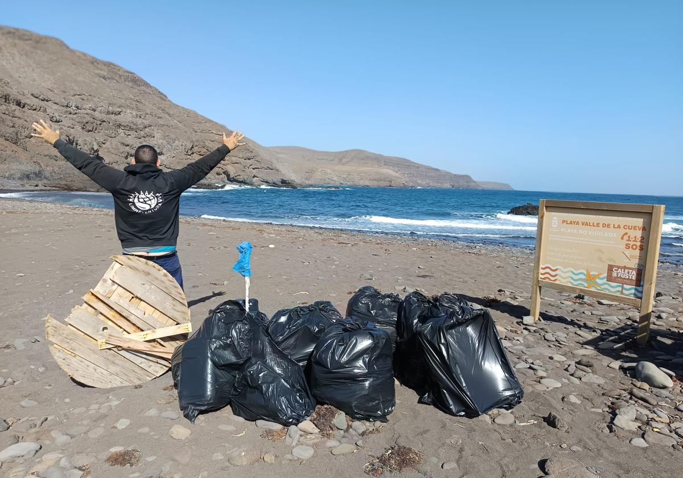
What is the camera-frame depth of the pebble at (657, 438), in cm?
318.8
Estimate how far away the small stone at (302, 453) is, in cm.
298.0
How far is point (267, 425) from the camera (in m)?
3.27
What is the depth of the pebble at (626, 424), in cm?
338.3
